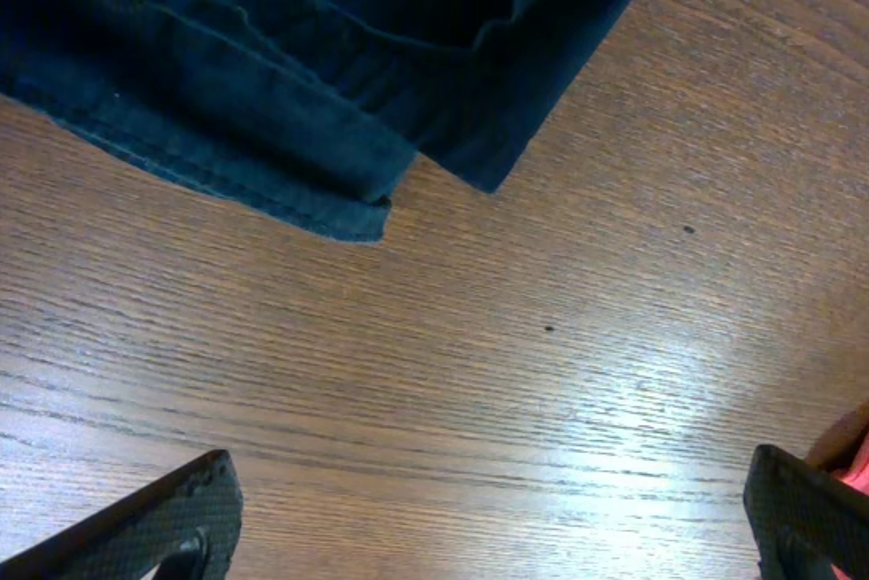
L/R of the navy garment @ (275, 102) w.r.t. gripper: Left
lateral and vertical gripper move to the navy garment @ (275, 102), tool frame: Left by 4.2 centimetres and up by 6.1 centimetres
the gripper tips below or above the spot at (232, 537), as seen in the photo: Above
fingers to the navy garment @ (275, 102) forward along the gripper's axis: 3.5 centimetres
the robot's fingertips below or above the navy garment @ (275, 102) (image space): Below
